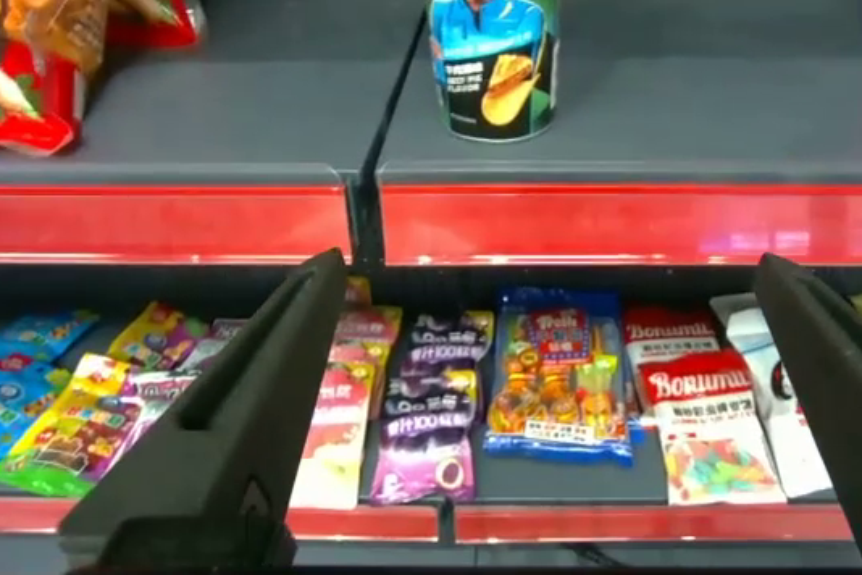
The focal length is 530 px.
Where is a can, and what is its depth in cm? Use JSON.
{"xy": [491, 28], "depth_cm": 23.7}
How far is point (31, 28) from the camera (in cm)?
29.5
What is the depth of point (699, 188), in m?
0.250
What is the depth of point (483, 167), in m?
0.257
